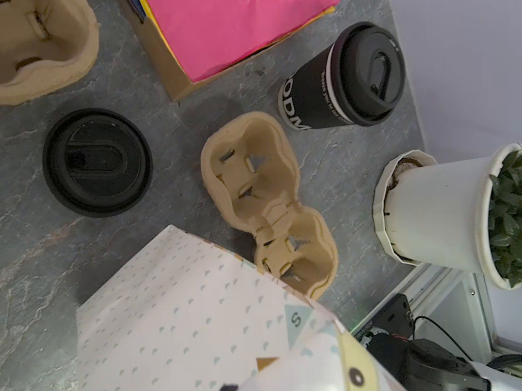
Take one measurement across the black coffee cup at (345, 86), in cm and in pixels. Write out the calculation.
Real size ≈ 8.6 cm
Edge pixels: (318, 54), (377, 124)
Apparent size = √((377 - 318)² + (124 - 54)²) = 92 px
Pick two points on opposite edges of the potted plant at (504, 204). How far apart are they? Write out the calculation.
Real size ≈ 14.7 cm
Edge pixels: (485, 275), (520, 145)
Apparent size = √((520 - 485)² + (275 - 145)²) = 135 px
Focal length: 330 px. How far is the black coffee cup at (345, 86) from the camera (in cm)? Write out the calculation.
Depth = focal length · real size / apparent size = 330 · 8.6 / 92 = 30.8 cm
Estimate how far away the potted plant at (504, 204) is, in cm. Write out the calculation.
Depth = focal length · real size / apparent size = 330 · 14.7 / 135 = 35.9 cm
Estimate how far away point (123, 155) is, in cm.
28.3
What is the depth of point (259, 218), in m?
0.336
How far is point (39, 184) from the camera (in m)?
0.283
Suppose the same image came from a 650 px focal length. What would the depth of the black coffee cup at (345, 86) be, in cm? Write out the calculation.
Depth = focal length · real size / apparent size = 650 · 8.6 / 92 = 60.8 cm
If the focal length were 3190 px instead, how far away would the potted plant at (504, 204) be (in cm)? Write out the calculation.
Depth = focal length · real size / apparent size = 3190 · 14.7 / 135 = 347.4 cm
